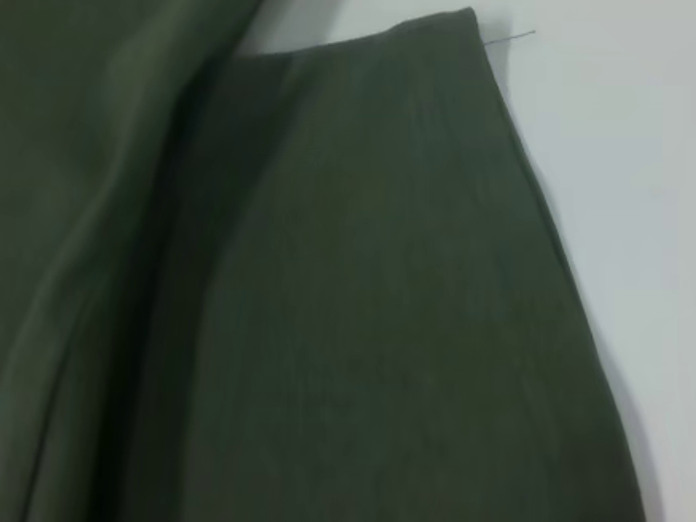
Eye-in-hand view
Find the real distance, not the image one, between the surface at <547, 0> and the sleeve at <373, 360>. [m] 0.115 m.
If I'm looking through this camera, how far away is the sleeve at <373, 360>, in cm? 24.7 cm.
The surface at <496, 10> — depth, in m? 0.277 m.
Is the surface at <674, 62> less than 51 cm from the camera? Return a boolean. True
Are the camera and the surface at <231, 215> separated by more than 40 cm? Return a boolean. False
